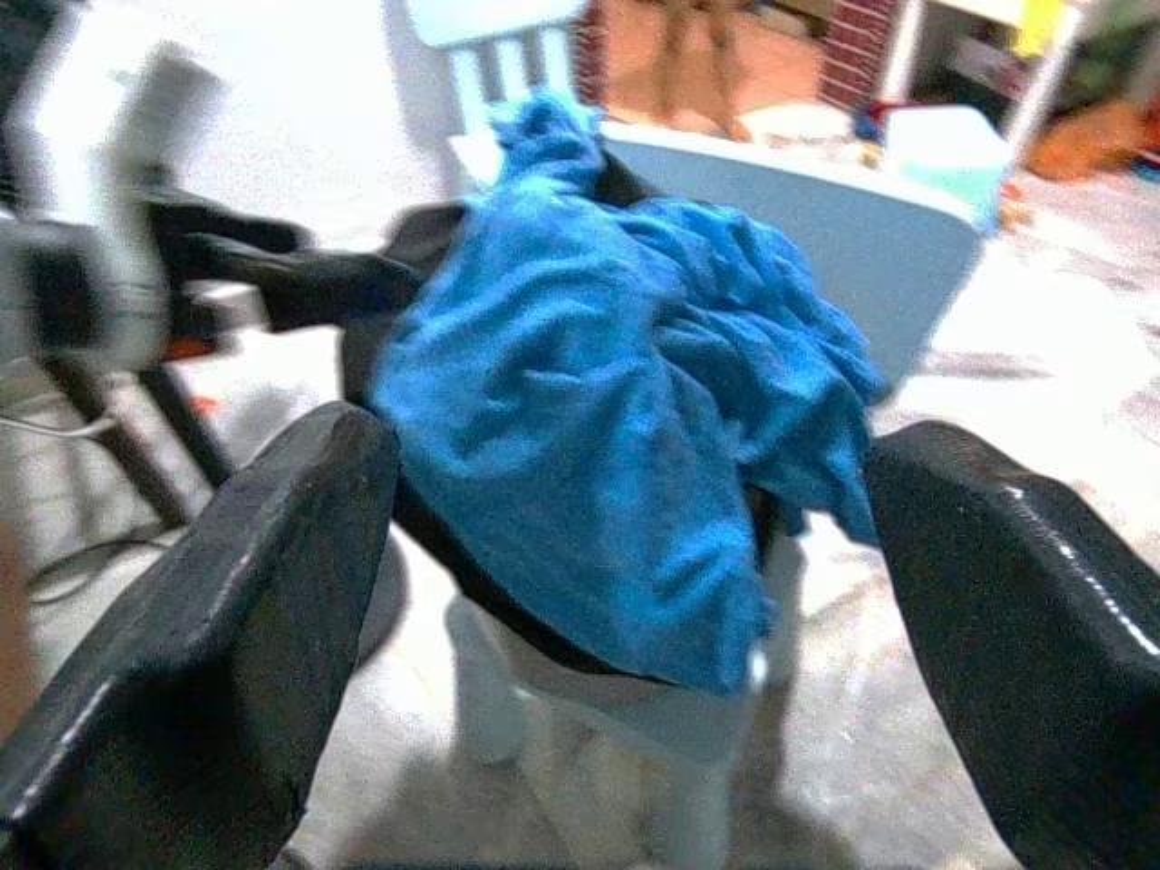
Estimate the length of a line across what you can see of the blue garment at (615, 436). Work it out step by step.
True span ≈ 24.1 cm
Edges: (513, 597), (753, 223)
Span in the image = √((753 - 513)² + (597 - 223)²) = 444 px
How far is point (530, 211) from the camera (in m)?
0.363
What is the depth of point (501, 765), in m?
0.846
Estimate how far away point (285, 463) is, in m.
0.077
